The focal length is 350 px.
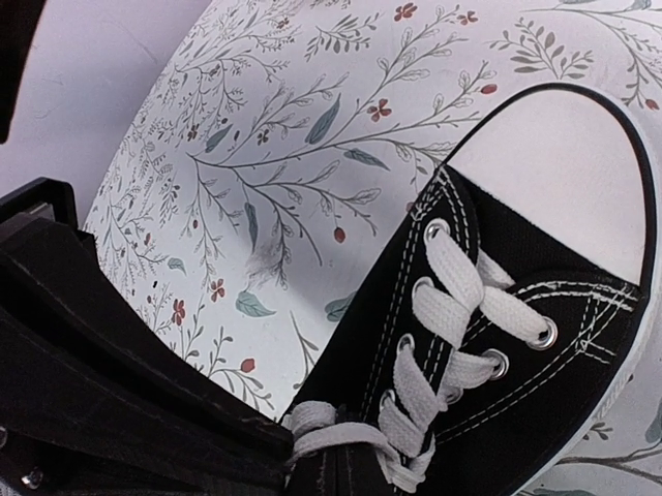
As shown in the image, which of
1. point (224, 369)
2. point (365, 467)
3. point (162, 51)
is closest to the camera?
point (365, 467)

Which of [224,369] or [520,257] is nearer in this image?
[520,257]

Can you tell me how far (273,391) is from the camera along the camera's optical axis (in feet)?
0.534

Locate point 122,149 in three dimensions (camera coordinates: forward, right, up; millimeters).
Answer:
(427, -298, 137)

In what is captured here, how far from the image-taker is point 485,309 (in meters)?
0.085

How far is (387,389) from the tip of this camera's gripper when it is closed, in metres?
0.018

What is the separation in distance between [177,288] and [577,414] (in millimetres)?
242

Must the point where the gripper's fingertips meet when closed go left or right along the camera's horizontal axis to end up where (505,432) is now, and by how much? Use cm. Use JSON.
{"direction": "right", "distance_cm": 4.7}

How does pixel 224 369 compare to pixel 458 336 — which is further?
pixel 224 369

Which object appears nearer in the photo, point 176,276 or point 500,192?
point 500,192

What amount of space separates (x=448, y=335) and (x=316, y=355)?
0.085 meters

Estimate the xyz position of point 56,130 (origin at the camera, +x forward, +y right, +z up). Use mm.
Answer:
(418, -436, 181)

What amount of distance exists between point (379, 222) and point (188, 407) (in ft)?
0.376

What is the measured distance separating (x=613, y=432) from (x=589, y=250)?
0.066 meters

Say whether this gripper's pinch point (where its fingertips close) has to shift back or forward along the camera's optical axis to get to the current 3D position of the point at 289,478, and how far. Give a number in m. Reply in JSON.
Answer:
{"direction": "back", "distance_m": 0.032}

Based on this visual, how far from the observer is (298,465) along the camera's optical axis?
0.217 feet

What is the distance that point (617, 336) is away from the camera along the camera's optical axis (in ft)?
0.224

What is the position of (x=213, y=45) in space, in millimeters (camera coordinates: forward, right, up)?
(340, -135, 226)

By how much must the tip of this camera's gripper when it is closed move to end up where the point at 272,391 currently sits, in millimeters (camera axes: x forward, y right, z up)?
(69, -31, -20)

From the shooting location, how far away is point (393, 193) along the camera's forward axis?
155 millimetres

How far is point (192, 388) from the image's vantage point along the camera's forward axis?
0.062 meters

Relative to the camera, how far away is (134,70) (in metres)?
0.462

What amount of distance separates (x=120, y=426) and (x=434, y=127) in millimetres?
158

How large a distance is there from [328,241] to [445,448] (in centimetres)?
10.7

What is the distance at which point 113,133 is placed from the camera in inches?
19.12

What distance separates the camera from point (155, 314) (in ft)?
0.808

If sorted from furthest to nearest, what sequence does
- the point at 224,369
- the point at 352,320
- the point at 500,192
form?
the point at 224,369 → the point at 352,320 → the point at 500,192
